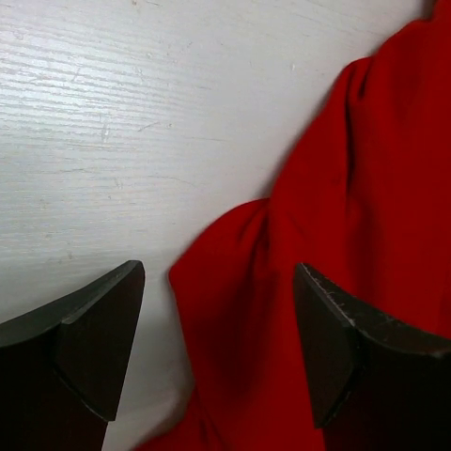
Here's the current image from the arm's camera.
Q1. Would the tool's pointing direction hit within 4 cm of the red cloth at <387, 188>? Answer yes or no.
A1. No.

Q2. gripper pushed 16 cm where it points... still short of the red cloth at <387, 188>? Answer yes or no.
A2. No.

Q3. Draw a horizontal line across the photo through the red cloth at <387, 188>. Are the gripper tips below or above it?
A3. Below.

